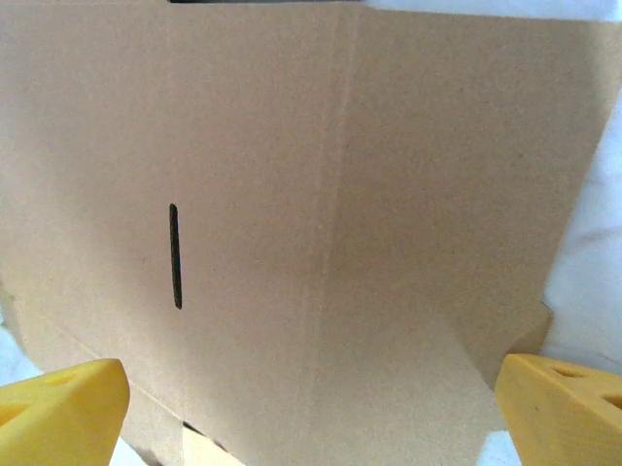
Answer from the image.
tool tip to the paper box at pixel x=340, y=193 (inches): 2
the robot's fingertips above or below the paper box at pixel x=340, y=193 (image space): below
